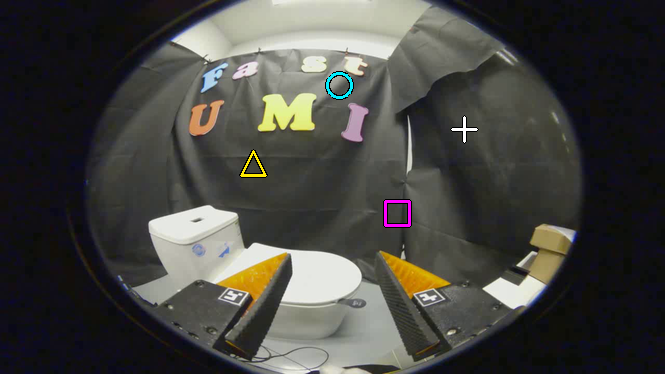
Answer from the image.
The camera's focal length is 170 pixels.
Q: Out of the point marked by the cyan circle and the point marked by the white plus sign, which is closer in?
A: the point marked by the white plus sign
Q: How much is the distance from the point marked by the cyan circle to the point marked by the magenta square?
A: 1.11 m
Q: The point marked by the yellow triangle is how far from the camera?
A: 1.03 m
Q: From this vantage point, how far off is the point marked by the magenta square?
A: 1.05 m
